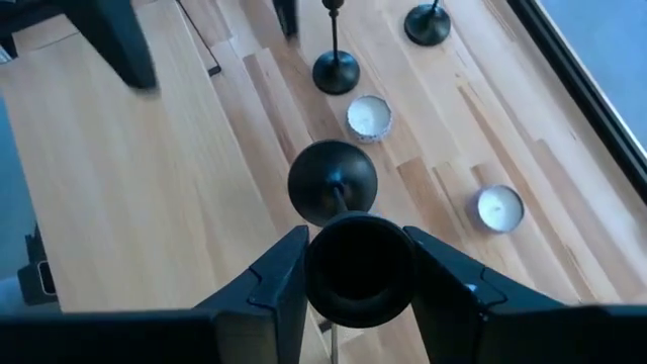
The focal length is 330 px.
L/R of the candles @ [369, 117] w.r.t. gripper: Right
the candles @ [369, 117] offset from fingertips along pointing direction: 348 millimeters
